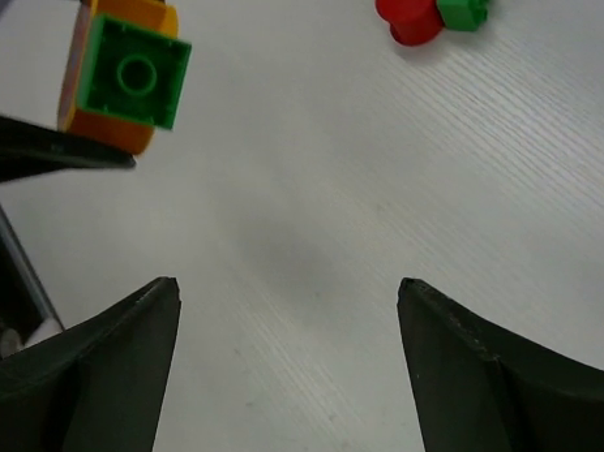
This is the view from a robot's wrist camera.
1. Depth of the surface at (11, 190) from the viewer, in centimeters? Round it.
50 centimeters
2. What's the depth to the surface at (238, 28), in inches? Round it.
16 inches
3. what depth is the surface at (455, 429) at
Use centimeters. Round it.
10 centimeters
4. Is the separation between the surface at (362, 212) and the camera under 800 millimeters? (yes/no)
yes
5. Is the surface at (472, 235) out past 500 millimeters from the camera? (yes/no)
no
